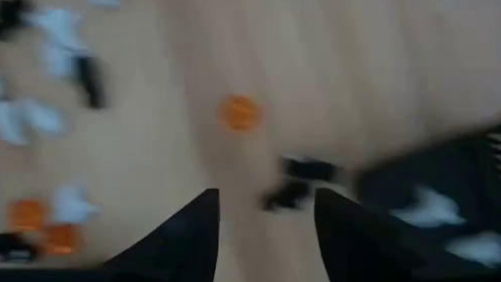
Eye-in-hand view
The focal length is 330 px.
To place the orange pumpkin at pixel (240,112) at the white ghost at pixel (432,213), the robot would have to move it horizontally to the right in the image.
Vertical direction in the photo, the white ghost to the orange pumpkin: up.
